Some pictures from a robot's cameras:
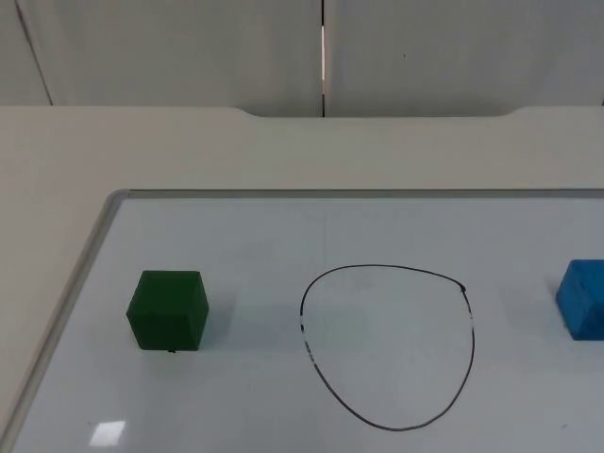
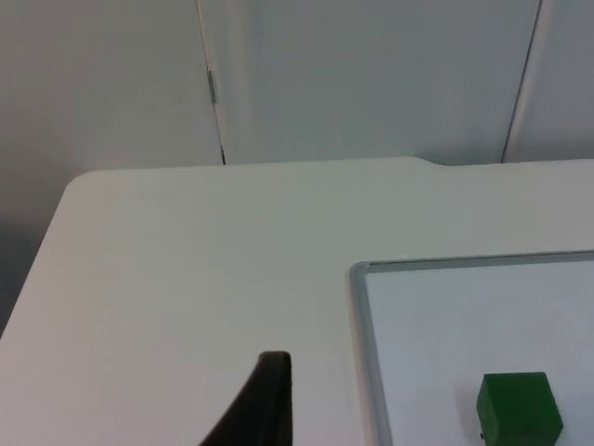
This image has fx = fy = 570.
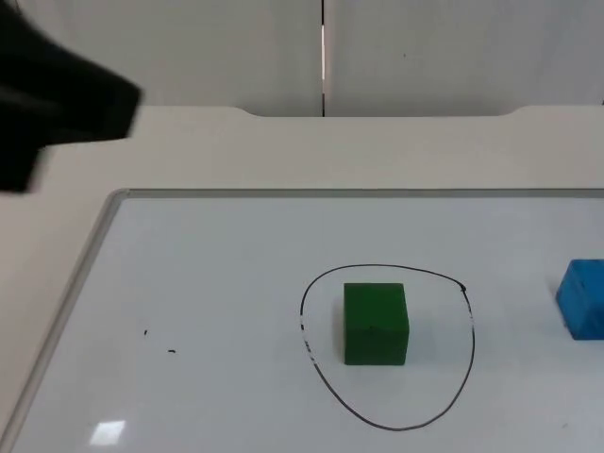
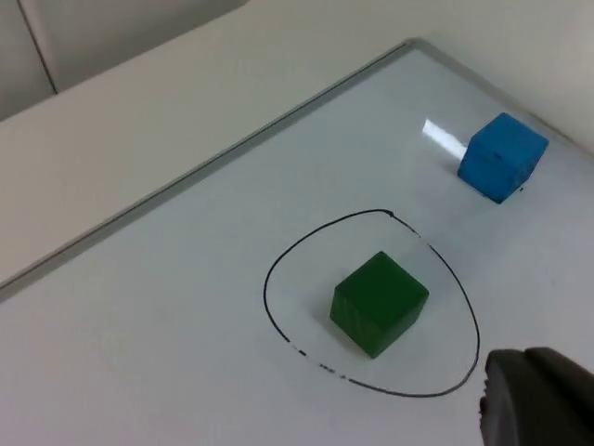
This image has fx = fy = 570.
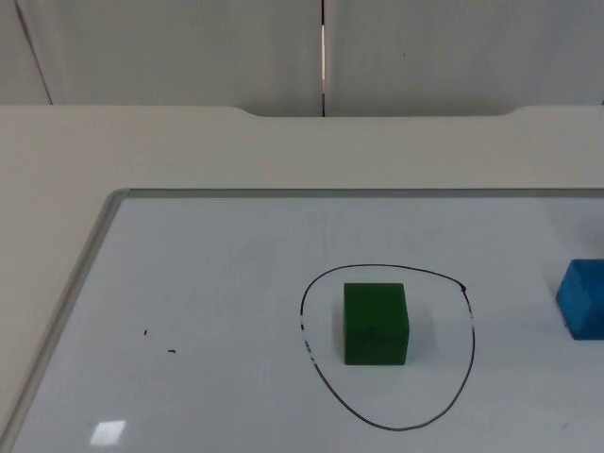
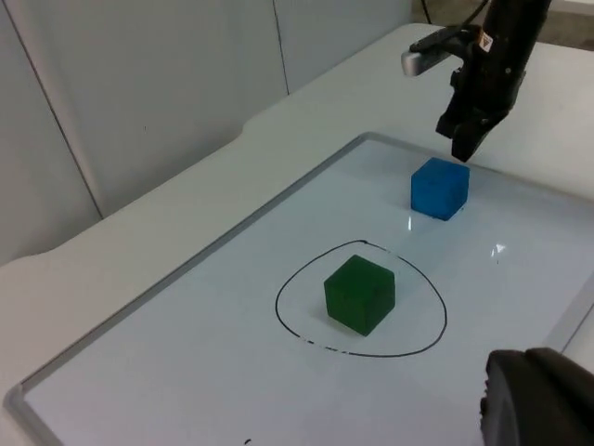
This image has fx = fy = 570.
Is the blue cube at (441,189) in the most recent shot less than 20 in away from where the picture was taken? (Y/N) N
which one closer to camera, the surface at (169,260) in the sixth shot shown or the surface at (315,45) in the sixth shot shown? Should be the surface at (169,260) in the sixth shot shown.
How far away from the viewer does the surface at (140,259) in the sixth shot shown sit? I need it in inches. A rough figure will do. 27 in.
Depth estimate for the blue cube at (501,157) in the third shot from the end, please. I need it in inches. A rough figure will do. Looks like 19 in.
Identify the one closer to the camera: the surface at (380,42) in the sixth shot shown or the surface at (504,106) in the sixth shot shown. Should be the surface at (504,106) in the sixth shot shown.
